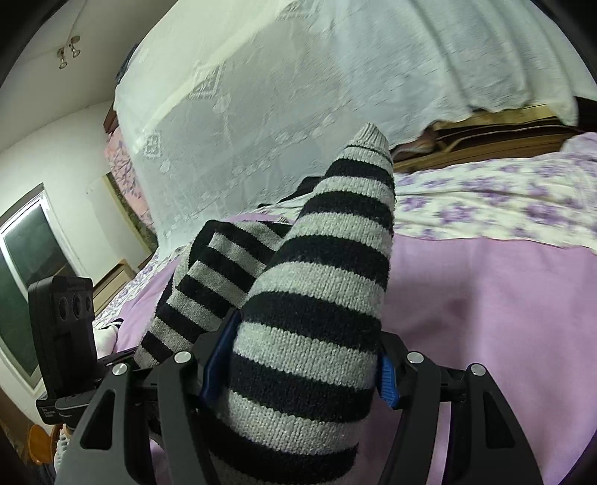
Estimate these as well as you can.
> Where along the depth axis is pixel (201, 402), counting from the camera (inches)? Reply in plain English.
The estimated depth of pixel (201, 402) from the camera is 2.3 in.
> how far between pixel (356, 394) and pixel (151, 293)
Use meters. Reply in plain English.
A string stretched from pixel (356, 394) to pixel (151, 293) would measure 0.736 m.
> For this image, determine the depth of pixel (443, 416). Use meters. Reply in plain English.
Pixel (443, 416) is at a depth of 0.100 m.
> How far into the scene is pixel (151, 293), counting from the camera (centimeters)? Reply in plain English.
From the lens, pixel (151, 293) is about 61.1 cm away.
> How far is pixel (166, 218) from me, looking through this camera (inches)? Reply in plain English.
The z-distance from the camera to pixel (166, 218) is 40.9 in.
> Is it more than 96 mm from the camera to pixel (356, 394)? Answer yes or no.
No
